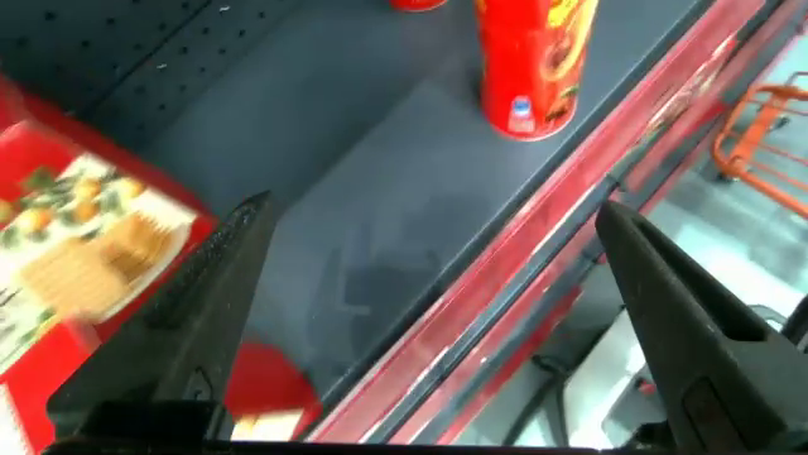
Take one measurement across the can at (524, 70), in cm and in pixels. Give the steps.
True size ≈ 5.6 cm
Opposite edges: (484, 70), (581, 70)
Size in the image = 581 - 484 = 97 px
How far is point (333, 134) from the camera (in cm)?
32.7
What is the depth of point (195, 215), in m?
0.292
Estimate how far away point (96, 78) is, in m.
0.321
